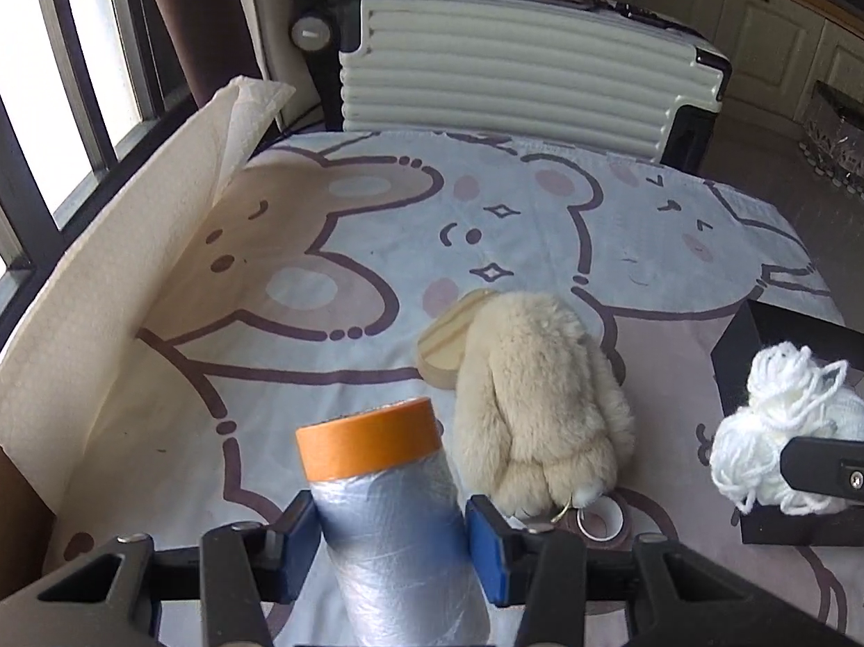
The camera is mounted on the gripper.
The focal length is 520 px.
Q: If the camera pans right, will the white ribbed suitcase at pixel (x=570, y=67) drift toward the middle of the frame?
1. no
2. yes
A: 2
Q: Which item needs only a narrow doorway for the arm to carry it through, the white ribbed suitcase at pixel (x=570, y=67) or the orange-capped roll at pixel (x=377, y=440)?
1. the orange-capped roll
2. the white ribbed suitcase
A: 1
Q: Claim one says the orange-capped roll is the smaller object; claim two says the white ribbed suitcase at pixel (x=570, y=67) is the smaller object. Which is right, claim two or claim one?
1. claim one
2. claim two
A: 1
